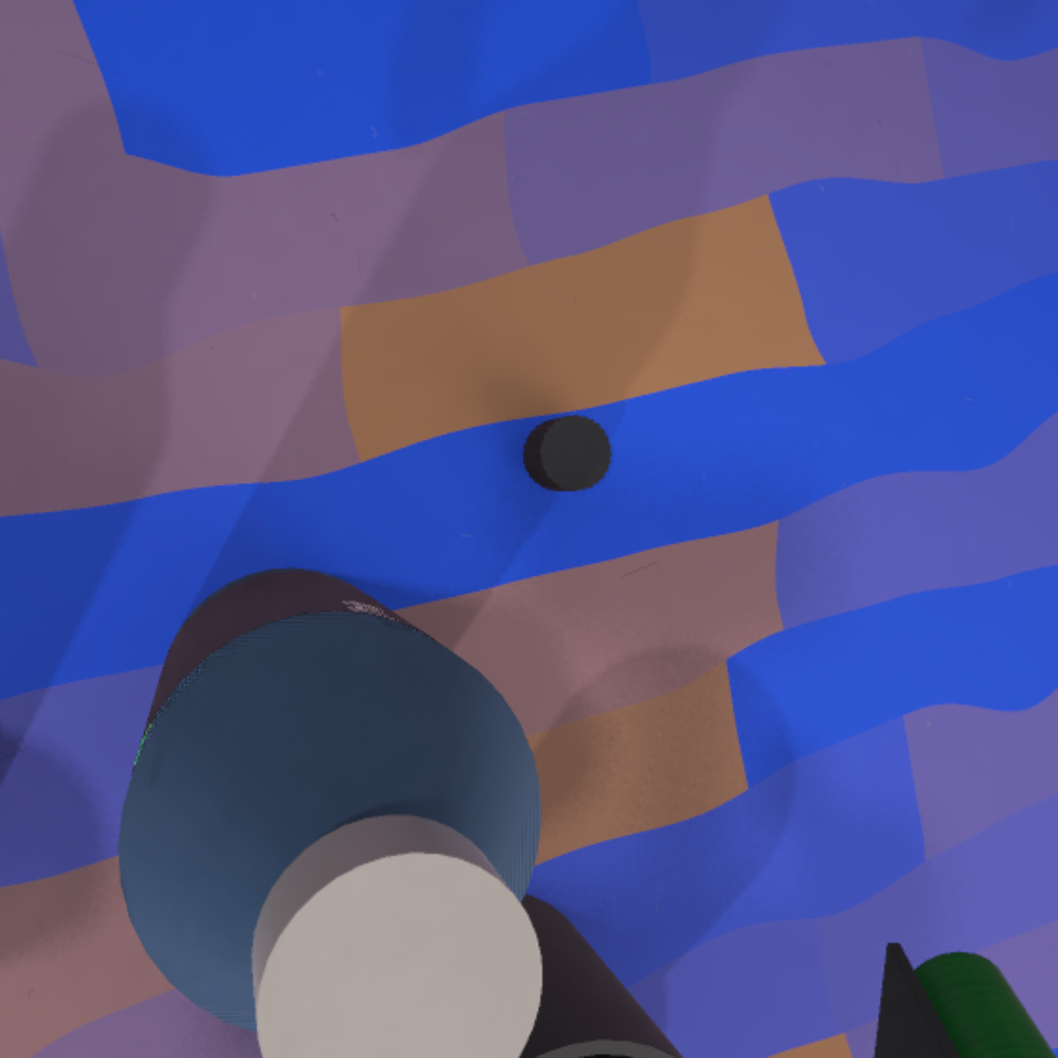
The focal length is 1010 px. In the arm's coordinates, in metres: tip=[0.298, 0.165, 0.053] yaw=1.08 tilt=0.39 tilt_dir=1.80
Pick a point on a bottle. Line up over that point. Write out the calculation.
Bottle: pixel (301, 766)
Going straight down, the gripper lands at: (423, 992)
Gap right in the image: about -0.012 m
Gap up in the image: about 0.024 m
Image right, in the arm's axes = (cos(yaw), sin(yaw)) = (cos(1.08), sin(1.08)) = (0.471, 0.882)
Image up, in the arm's axes = (-sin(yaw), cos(yaw)) = (-0.882, 0.471)
Move = gap right * image right + gap up * image up = -0.012 * (0.471, 0.882) + 0.024 * (-0.882, 0.471) = (-0.027, 0.001) m
Goal = tip + move = (0.298, 0.165) + (-0.027, 0.001) = (0.271, 0.166) m
Distance to move = sqrt((-0.027)^2 + 0.001^2) = 0.027 m
Lined up to begin with (within 0.02 m)? 0.027 >= 0.02, so no
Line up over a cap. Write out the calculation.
Cap: pixel (567, 454)
Going straight down, the gripper lands at: (423, 992)
Gap right in the image: about 0.071 m
Gap up in the image: about 0.069 m
Image right, in the arm's axes = (cos(yaw), sin(yaw)) = (cos(1.08), sin(1.08)) = (0.471, 0.882)
Image up, in the arm's axes = (-sin(yaw), cos(yaw)) = (-0.882, 0.471)
Move = gap right * image right + gap up * image up = 0.071 * (0.471, 0.882) + 0.069 * (-0.882, 0.471) = (-0.027, 0.095) m
Goal = tip + move = (0.298, 0.165) + (-0.027, 0.095) = (0.271, 0.260) m
Distance to move = sqrt((-0.027)^2 + 0.095^2) = 0.099 m
Lined up to begin with (within 0.02 m)? 0.099 >= 0.02, so no
